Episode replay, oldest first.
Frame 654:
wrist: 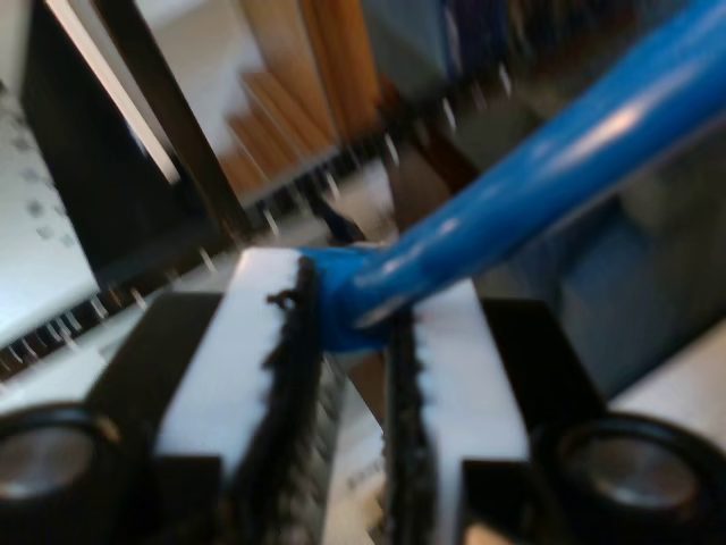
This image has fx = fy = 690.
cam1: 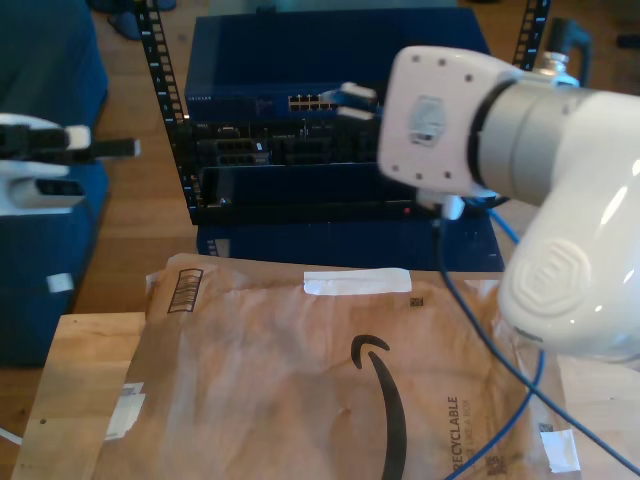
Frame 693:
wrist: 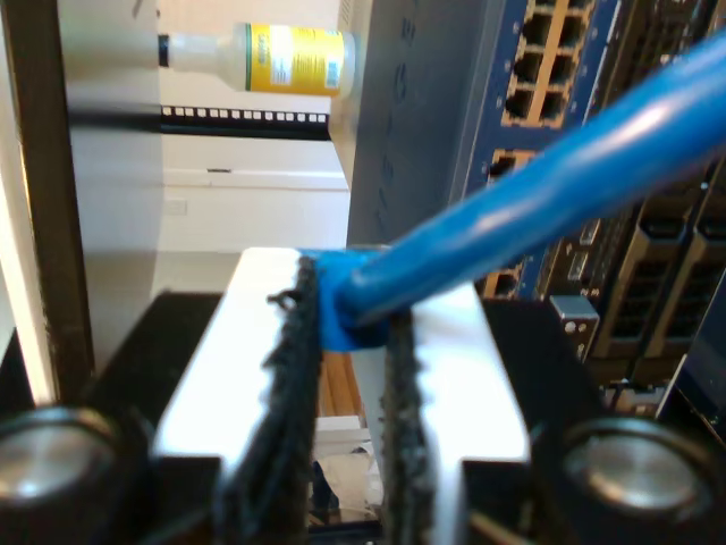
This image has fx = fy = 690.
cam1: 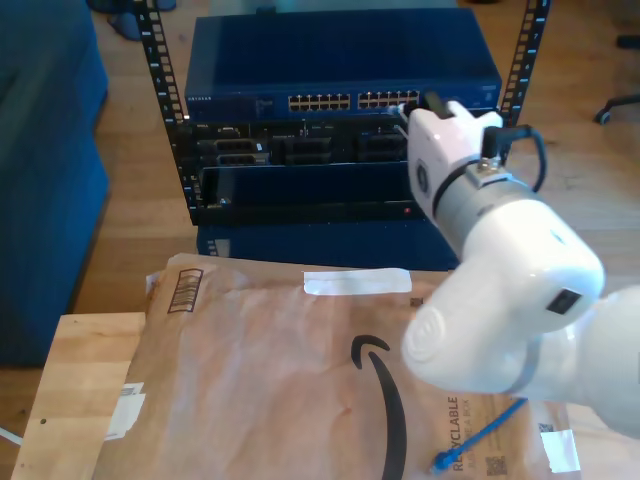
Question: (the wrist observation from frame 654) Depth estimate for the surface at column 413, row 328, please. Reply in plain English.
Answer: Maybe 88mm.

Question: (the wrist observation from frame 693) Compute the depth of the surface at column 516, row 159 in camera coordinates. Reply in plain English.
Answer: I'd estimate 285mm.

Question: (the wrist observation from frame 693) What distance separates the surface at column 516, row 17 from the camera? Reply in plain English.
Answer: 251mm.

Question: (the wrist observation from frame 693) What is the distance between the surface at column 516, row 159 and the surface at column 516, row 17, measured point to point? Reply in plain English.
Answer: My estimate is 57mm.

